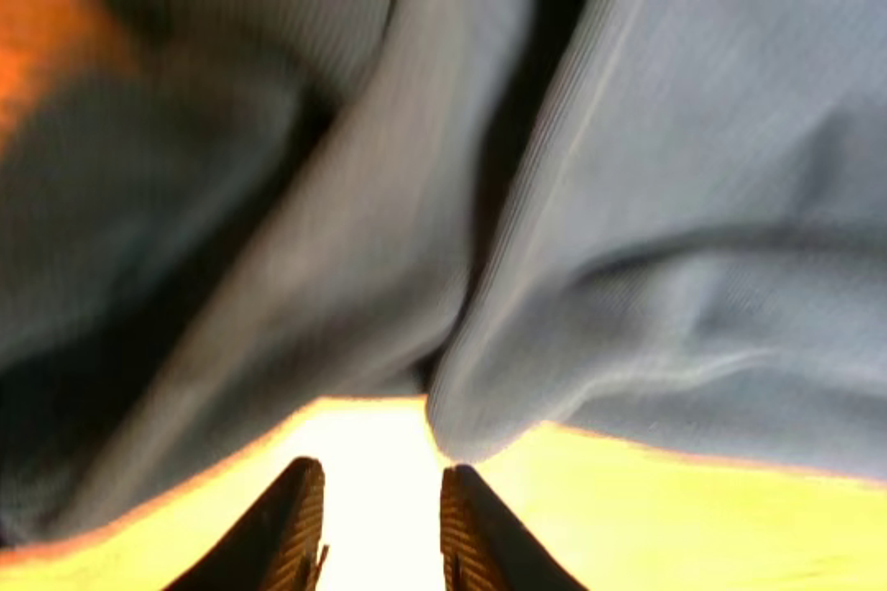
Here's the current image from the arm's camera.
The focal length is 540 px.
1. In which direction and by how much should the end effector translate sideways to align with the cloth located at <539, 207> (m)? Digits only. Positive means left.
-0.043
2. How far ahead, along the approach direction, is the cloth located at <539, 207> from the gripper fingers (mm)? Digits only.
73
